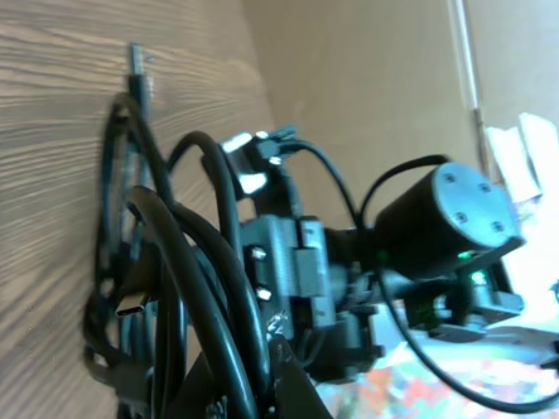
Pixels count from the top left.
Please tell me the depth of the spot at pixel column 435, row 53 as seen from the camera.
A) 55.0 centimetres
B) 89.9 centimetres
B
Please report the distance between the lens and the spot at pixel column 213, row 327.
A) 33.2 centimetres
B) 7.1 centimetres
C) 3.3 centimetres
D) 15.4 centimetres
B
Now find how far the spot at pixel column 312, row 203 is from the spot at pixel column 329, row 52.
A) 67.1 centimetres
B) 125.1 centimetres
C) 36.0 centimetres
C
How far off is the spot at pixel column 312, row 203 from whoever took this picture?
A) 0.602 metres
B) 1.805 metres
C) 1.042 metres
C
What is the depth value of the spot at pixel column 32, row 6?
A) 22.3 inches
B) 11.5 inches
B
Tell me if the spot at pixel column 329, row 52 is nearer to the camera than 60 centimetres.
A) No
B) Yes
A
